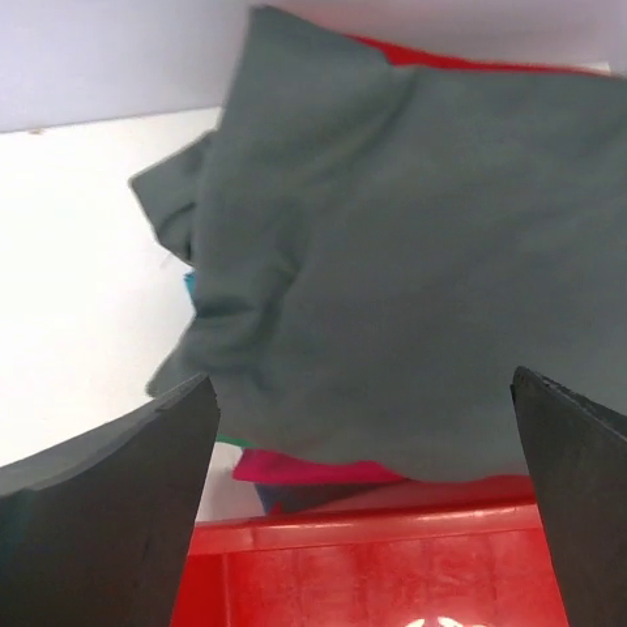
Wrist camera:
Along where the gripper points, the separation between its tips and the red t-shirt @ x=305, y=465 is 3.4 cm.
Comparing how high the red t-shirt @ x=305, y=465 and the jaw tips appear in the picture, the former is lower.
